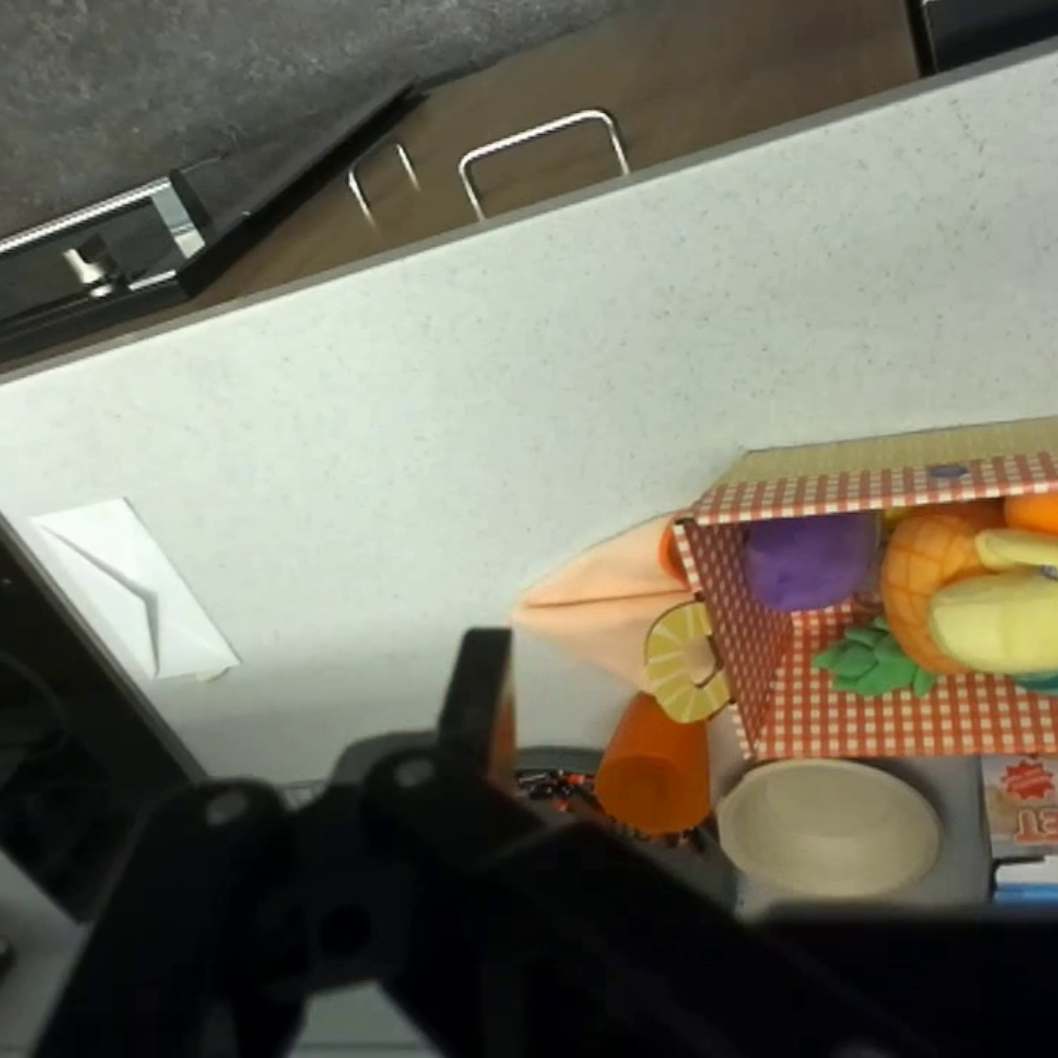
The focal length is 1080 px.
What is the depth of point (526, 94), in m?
0.986
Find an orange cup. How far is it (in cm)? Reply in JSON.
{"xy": [657, 769], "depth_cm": 72.0}
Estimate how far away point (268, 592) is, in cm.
79.9
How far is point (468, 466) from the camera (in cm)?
69.2
